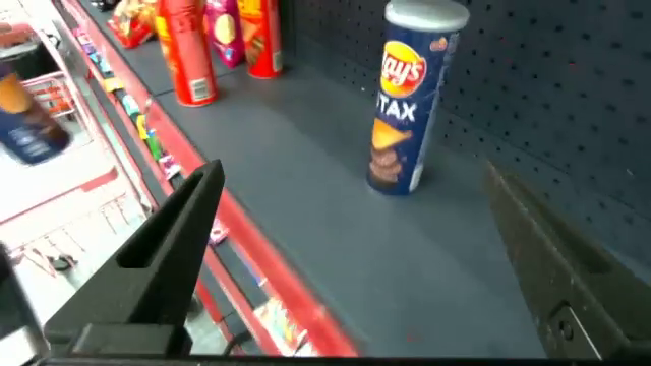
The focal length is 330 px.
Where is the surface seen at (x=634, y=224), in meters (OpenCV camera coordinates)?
(0.319, 0.040, 0.346)

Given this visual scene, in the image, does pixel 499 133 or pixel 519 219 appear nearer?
pixel 519 219

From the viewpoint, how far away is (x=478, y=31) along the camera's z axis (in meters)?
0.403

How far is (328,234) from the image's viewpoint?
0.362 meters

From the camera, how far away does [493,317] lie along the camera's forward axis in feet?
0.994

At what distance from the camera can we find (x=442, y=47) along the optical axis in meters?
0.264

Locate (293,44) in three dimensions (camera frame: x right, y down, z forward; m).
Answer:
(-0.064, -0.288, 0.681)

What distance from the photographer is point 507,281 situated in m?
0.331

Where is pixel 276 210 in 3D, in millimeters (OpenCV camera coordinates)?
(-56, 29, 383)

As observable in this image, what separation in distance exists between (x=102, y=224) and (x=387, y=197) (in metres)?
1.538

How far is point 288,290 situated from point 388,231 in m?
0.125

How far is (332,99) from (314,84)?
0.186 feet

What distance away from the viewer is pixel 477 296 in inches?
12.50

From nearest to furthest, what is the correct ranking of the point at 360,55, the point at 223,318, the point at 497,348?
the point at 497,348 → the point at 360,55 → the point at 223,318

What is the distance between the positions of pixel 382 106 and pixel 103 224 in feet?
5.235

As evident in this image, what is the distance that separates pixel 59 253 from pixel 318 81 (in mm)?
1406

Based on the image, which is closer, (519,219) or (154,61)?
(519,219)

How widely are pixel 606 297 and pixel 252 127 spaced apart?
47.4cm

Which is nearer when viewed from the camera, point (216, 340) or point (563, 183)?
point (563, 183)

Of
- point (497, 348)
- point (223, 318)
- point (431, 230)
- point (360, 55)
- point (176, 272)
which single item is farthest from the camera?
point (223, 318)

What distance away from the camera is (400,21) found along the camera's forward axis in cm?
26.0

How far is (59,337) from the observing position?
0.063m

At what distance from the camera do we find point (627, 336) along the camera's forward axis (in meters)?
0.063
